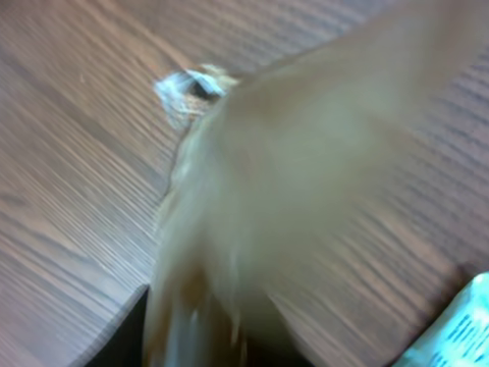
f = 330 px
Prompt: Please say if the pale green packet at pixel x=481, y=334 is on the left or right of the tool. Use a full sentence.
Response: In this image, the pale green packet at pixel x=481, y=334 sits on the gripper's right.

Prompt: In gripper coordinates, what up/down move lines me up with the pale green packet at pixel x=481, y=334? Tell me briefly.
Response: Move 0.065 meters down.

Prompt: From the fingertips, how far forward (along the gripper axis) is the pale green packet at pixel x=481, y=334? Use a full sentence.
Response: Counting only the direction the gripper points, the pale green packet at pixel x=481, y=334 is ahead of the jaw tips by 0.046 meters.

